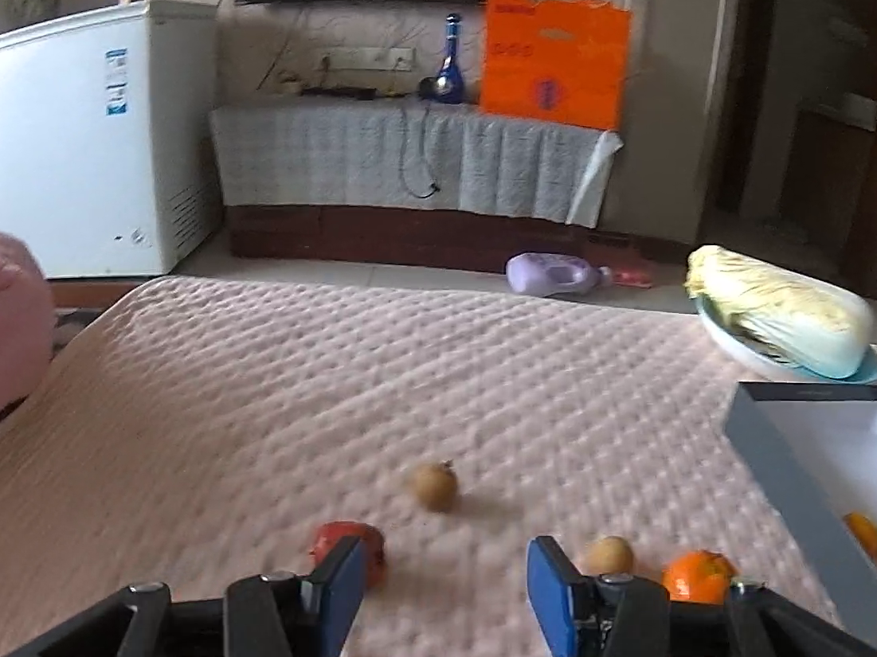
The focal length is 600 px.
If the frame stays fixed, which way must the picture move to put the smaller brown fruit at (x=609, y=553) in the centre, left or right?
Answer:
Left
A slot cut to match the width of the brown round fruit at (x=436, y=487) is used for the cabbage. Is the slot too narrow or too wide for it?
Answer:
Too narrow
With the photo rotated by one half turn, is the brown round fruit at (x=436, y=487) to the left or right of the orange mandarin at (x=698, y=577)?
Answer:
Right
Suppose the frame were flipped horizontally; would the brown round fruit at (x=436, y=487) then be leftward of the smaller brown fruit at (x=609, y=553)?
Answer:
No
If you slide a sheet of paper down over the printed photo from its top edge, which of the orange mandarin at (x=698, y=577) or the cabbage gets hidden first?
Answer:
The cabbage
Printing this photo line by line beginning at the top, would the cabbage start printing later than the smaller brown fruit at (x=609, y=553)?
Answer:
No
